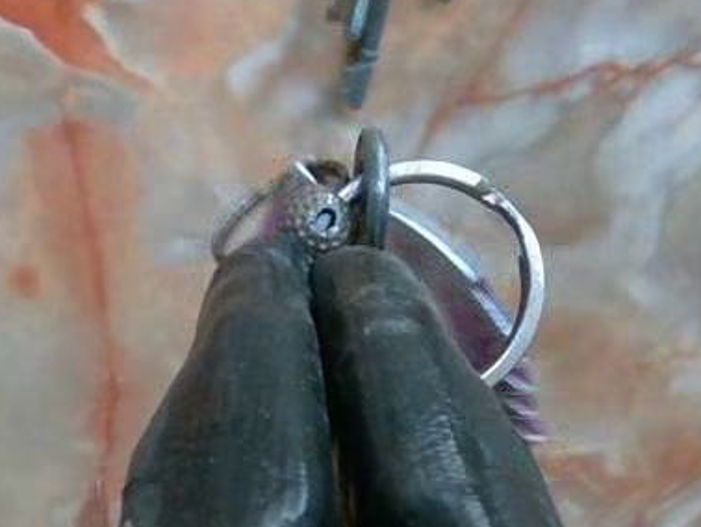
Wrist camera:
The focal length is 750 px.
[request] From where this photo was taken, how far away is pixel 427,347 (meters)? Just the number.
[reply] 0.068
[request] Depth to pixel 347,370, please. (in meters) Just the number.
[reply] 0.067
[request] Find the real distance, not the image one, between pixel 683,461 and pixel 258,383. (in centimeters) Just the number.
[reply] 42.7
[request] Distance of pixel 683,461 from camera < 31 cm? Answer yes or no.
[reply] No
